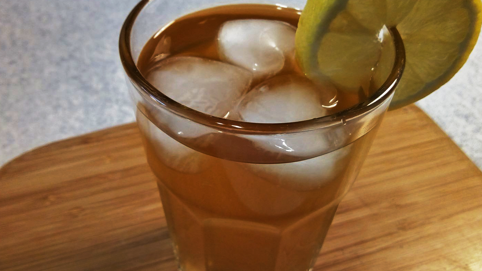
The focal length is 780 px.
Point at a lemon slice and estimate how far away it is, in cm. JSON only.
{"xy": [389, 4], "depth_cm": 25.2}
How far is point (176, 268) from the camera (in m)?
0.325
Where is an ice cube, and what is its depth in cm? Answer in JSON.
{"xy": [297, 144], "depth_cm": 24.2}
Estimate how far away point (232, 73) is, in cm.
28.3
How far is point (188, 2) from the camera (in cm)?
30.4
